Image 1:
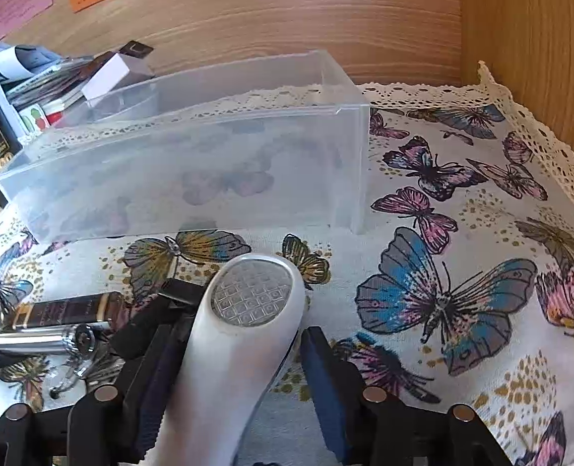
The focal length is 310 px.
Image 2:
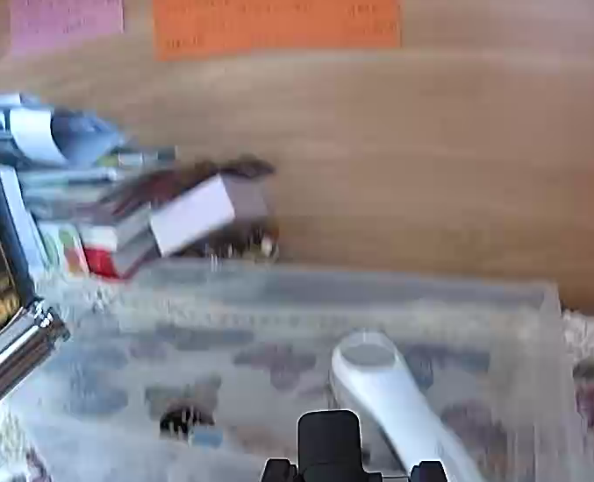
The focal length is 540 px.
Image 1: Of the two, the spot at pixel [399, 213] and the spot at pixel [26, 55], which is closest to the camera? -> The spot at pixel [399, 213], it seems.
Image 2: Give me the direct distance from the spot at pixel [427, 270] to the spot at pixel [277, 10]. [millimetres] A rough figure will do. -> 244 mm or so.
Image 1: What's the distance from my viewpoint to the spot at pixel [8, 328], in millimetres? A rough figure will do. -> It's 123 mm away.
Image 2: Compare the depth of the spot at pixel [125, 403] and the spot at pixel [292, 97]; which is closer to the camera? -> Pretty sure it's the spot at pixel [125, 403].
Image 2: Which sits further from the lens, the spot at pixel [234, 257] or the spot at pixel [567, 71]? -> The more distant is the spot at pixel [234, 257].
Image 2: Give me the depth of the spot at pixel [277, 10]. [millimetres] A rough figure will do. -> 398 mm, roughly.
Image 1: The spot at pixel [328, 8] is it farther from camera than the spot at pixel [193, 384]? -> Yes.
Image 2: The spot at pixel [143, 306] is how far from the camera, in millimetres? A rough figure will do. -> 394 mm from the camera.
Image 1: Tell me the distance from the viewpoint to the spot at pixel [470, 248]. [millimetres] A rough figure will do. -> That's 154 mm.
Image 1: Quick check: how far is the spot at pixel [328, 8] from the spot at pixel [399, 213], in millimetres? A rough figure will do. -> ~297 mm
